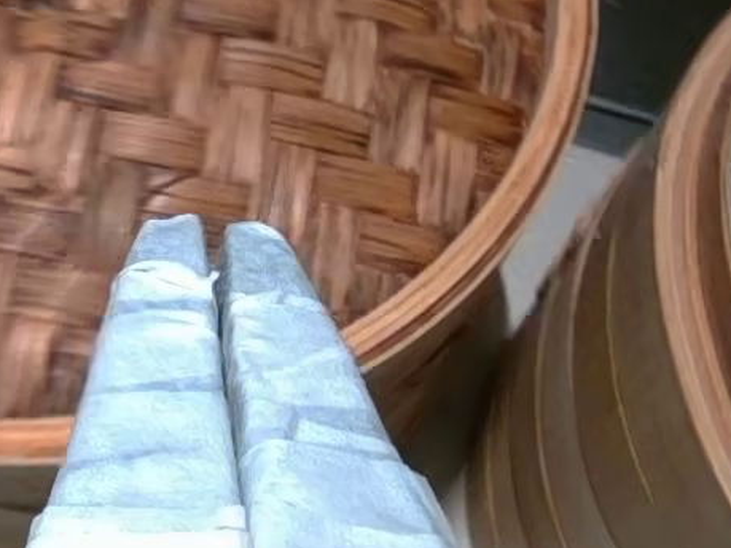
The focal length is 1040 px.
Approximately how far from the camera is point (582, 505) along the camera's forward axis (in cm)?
28.6

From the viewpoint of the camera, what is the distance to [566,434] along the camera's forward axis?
0.291m

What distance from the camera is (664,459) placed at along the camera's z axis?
9.24 inches

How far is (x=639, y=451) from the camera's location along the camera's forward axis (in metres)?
0.247

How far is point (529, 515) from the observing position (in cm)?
32.9

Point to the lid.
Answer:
(69, 54)

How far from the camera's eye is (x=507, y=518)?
35.2cm
